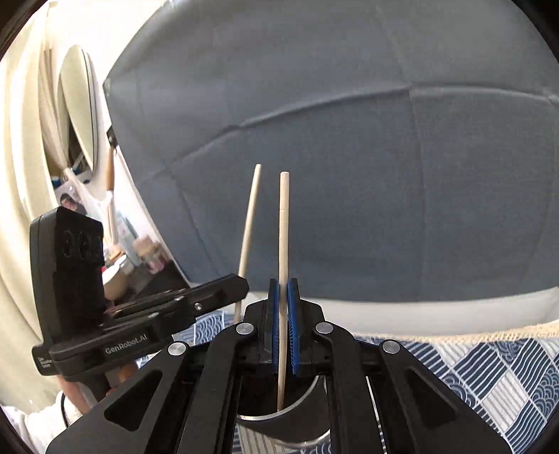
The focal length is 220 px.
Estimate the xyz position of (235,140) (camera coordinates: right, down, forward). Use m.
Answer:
(-0.058, -0.116, 0.272)

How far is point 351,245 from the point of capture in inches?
11.16

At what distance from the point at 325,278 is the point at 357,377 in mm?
291

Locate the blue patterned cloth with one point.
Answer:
[492, 379]

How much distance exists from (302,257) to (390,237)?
137mm

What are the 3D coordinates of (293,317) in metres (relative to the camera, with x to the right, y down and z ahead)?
(0.006, 0.039, 0.088)

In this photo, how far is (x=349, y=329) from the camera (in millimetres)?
309

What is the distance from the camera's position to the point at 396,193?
219mm

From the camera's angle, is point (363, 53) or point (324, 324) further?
point (363, 53)

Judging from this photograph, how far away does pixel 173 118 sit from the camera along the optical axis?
0.972ft

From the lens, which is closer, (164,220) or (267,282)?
(267,282)

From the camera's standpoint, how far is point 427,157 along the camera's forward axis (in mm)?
182

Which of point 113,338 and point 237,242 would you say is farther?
point 237,242

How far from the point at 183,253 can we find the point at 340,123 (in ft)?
1.51

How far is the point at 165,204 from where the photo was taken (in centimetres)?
43.0

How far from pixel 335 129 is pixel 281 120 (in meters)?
0.06

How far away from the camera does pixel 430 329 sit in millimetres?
247

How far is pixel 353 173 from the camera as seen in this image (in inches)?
9.11
